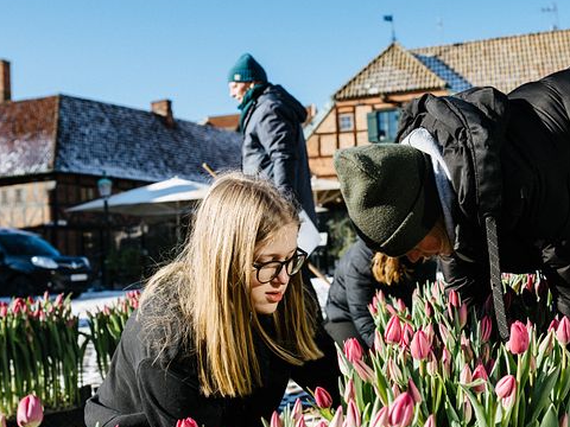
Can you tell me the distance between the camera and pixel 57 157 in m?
27.0

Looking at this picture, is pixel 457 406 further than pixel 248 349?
No

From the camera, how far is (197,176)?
32.9m

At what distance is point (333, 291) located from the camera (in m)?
4.37

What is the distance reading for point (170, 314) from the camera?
1960mm

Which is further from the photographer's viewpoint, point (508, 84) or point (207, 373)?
point (508, 84)

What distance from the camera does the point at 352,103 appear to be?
2273 centimetres

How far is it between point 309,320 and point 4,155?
28.4 m

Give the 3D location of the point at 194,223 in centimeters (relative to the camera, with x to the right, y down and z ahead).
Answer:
(-26, 3, 213)

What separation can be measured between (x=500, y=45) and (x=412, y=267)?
22478 mm

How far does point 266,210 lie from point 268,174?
2437mm

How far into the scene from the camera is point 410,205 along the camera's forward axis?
1799 mm

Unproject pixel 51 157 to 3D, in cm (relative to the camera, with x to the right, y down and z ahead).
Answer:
(-839, -203, 2686)

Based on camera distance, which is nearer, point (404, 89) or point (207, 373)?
point (207, 373)

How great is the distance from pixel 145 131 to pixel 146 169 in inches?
103

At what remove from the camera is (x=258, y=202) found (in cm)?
194

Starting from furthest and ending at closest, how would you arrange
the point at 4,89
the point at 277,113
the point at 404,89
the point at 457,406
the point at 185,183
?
the point at 4,89 > the point at 404,89 > the point at 185,183 > the point at 277,113 > the point at 457,406

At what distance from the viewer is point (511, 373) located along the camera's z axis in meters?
1.54

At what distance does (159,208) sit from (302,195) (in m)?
13.1

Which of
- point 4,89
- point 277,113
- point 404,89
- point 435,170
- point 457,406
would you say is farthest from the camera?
point 4,89

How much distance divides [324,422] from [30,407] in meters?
0.51

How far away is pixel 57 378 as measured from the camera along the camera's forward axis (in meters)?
4.17

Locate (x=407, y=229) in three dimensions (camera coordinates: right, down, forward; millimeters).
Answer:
(310, 40, 1808)
